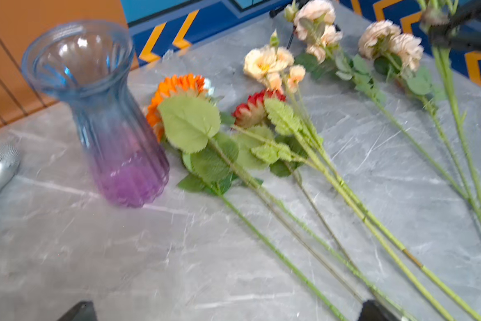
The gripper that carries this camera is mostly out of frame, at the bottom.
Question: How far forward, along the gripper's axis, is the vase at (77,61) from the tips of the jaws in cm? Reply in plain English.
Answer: The vase at (77,61): 23.5 centimetres.

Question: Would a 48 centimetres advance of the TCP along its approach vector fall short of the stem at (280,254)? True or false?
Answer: false

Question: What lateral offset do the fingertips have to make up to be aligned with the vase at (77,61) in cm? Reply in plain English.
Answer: That's 15.7 centimetres to the left.

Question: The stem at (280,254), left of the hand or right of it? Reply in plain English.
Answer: Right, no doubt.

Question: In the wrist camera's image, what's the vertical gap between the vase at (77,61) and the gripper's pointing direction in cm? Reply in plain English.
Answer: 4.3 centimetres up in the wrist view.

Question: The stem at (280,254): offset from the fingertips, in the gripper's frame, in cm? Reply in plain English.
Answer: It's 6.6 centimetres to the right, 17.9 centimetres down and 20.6 centimetres forward.

